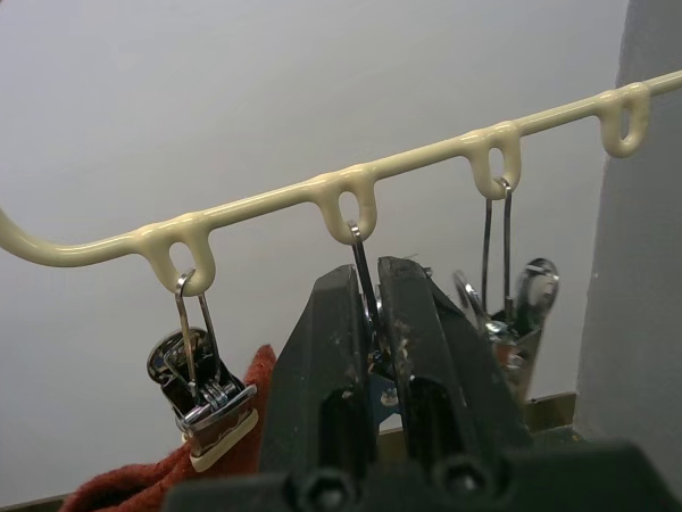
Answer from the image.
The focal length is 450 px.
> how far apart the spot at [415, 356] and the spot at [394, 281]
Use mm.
22 millimetres
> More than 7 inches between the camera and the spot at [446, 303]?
no
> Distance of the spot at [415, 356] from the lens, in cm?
6.9 centimetres
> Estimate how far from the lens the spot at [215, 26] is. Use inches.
27.8 inches
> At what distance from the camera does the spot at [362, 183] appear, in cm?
11.5 centimetres
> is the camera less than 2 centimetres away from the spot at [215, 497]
no
